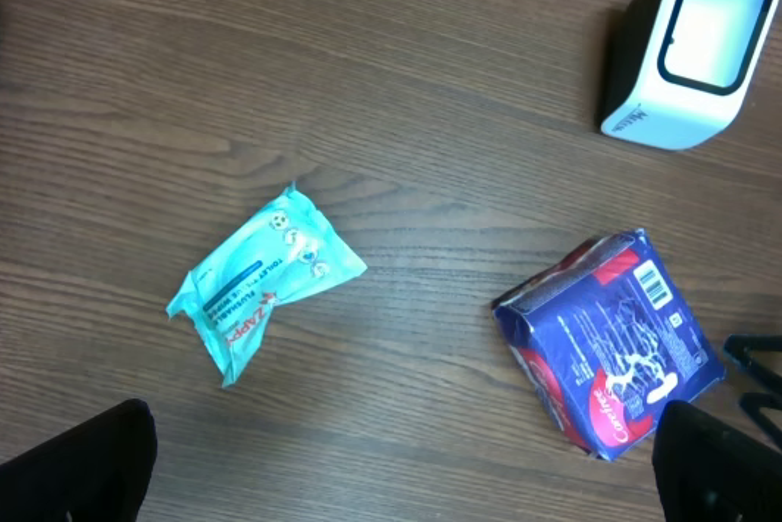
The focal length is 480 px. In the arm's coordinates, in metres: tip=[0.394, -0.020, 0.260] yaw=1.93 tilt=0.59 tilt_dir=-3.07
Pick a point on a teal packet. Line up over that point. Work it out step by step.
Teal packet: at (284, 258)
Where the gripper would land: (328, 339)
Offset right in the picture ~ -0.033 m
Offset up in the picture ~ 0.057 m
Picture right, in the arm's axes = (cos(yaw), sin(yaw)) = (cos(1.93), sin(1.93)) = (-0.352, 0.936)
Picture up, in the arm's axes = (-sin(yaw), cos(yaw)) = (-0.936, -0.352)
Move = offset right * picture right + offset up * picture up = -0.033 * (-0.352, 0.936) + 0.057 * (-0.936, -0.352) = (-0.042, -0.051) m
Target = tip + move = (0.394, -0.020) + (-0.042, -0.051) = (0.352, -0.071) m
Length of the move = sqrt((-0.042)**2 + (-0.051)**2) = 0.066 m
Lined up to begin with (within 0.02 m)? 0.066 >= 0.02, so no
